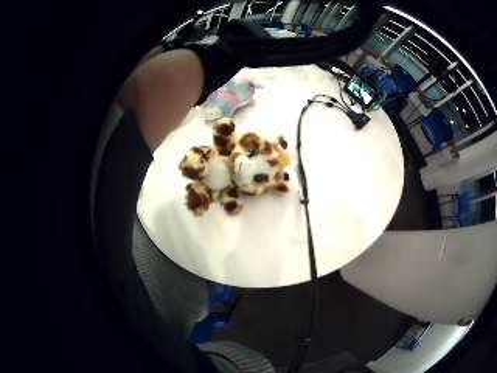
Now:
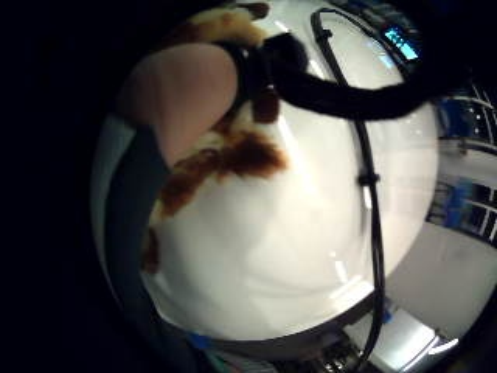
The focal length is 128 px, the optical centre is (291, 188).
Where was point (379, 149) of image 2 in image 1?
[335, 172]
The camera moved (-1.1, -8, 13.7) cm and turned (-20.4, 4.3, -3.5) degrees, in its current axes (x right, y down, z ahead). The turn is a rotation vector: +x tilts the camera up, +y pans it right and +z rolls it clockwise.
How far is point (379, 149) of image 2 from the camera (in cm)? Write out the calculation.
Same point in image 1: (335, 172)
Lens distortion: too large to triangulate
Estimated depth ~ 10.7 cm
